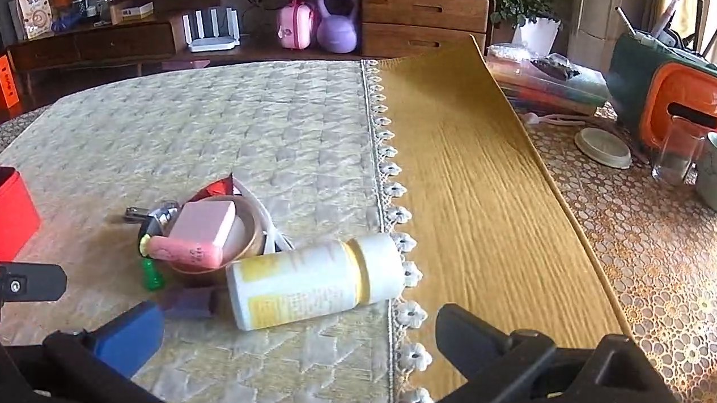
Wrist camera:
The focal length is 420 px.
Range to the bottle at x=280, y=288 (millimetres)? 241 millimetres
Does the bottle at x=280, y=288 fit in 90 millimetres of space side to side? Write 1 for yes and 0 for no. 1
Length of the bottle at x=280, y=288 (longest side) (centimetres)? 10.4 centimetres
